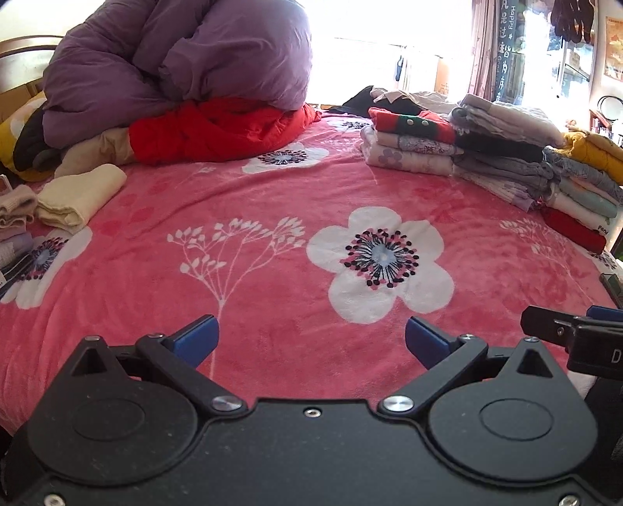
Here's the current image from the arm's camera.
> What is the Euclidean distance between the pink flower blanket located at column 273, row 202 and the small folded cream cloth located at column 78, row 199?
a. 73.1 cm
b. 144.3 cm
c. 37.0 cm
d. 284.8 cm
c
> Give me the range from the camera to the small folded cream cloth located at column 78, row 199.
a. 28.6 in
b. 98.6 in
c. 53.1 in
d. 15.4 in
d
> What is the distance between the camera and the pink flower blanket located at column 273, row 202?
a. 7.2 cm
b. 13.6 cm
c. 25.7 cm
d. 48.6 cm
d
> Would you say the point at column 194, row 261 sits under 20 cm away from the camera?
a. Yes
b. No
b
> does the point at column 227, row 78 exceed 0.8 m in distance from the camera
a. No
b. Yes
a
